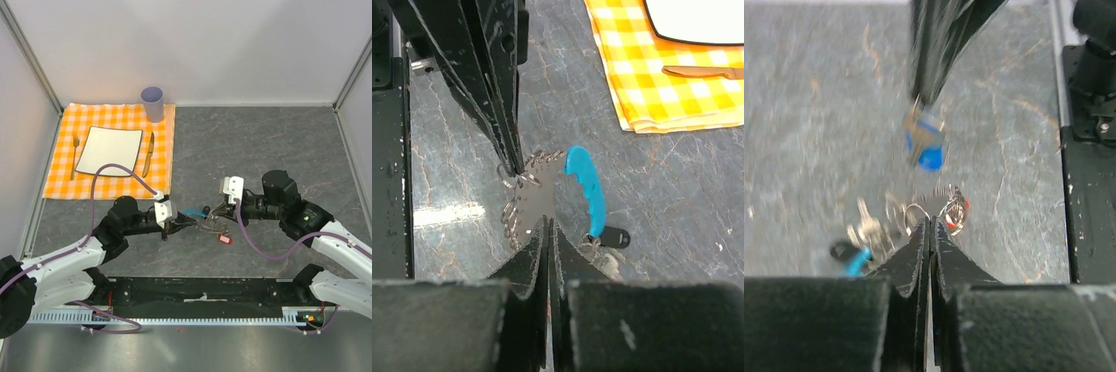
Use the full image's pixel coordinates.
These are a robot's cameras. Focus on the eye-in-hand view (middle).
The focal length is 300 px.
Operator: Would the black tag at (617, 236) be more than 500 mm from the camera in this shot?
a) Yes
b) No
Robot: b
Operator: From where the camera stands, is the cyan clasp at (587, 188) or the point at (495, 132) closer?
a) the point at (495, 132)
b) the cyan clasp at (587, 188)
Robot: a
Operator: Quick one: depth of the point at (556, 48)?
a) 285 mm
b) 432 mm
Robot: b
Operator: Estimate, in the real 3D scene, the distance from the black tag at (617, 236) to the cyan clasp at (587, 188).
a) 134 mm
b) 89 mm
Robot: b
